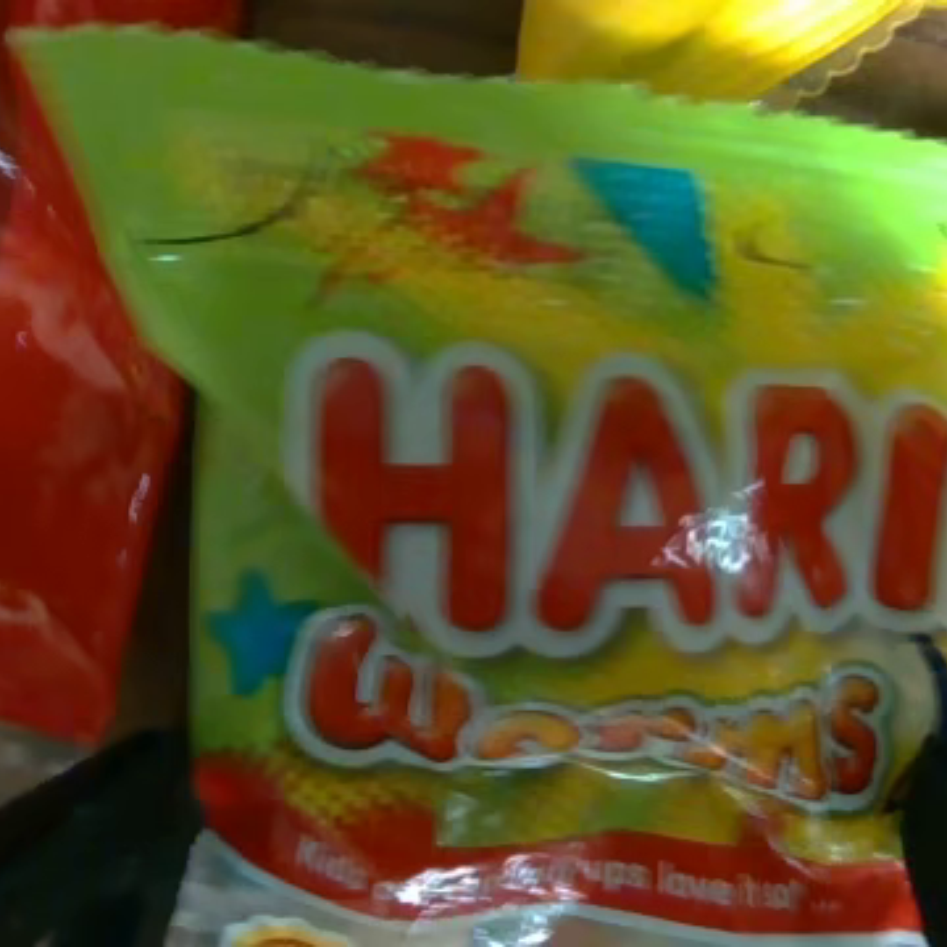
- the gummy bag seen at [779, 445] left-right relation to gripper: right
